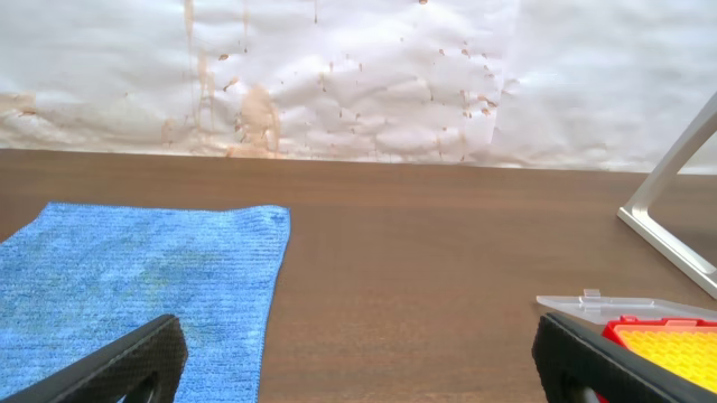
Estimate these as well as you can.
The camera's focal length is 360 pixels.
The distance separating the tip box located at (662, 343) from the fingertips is 266 mm.
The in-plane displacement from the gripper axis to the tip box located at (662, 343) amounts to 205 mm to the right and 121 mm down.
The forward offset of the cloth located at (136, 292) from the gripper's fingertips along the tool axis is 173 mm.
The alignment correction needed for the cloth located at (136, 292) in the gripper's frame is 207 mm to the left and 146 mm down.
